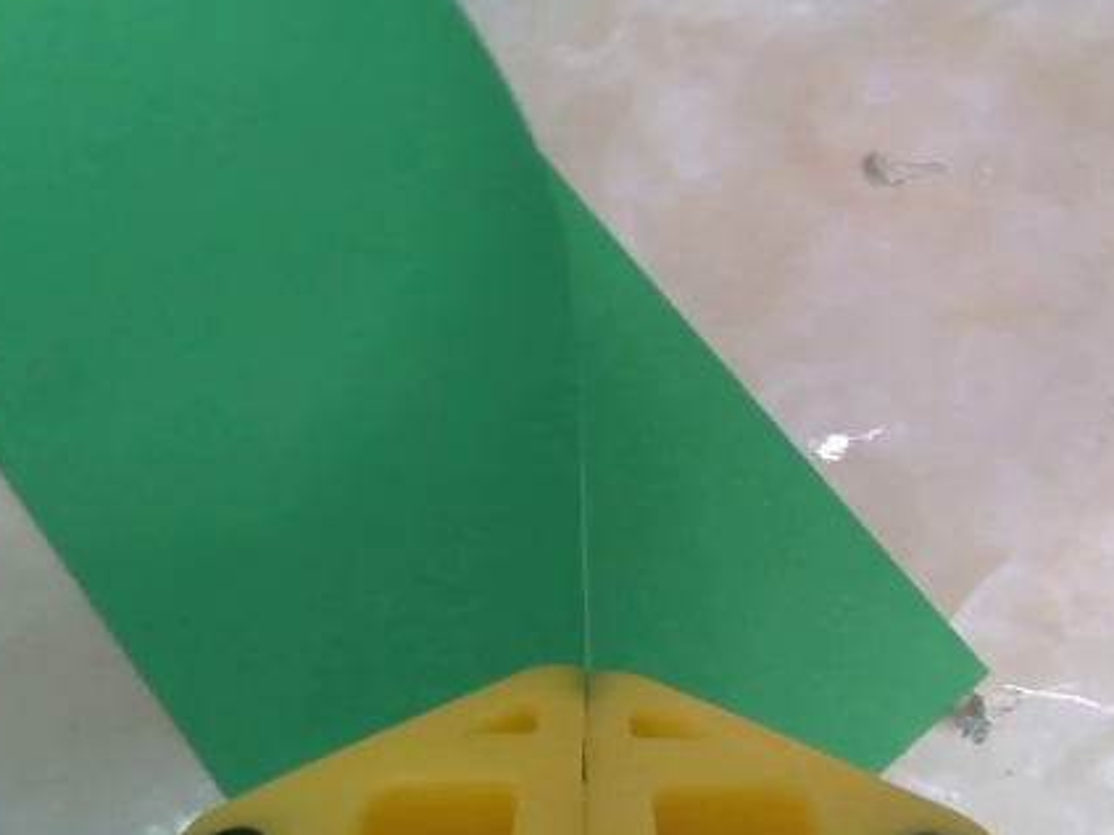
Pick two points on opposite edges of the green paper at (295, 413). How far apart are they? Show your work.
True size: about 9.3 cm
Endpoints: (81, 582), (572, 196)
Size in pixels = sqrt((572 - 81)^2 + (582 - 196)^2) = 625 px
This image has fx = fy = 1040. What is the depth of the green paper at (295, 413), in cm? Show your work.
Distance = focal length * true size / size in pixels = 1040 * 9.3 / 625 = 15.5 cm
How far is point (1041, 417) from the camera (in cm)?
15.7
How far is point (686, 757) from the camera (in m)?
0.074
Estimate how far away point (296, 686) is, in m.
0.147
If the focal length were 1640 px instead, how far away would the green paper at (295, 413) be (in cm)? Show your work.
Distance = focal length * true size / size in pixels = 1640 * 9.3 / 625 = 24.4 cm
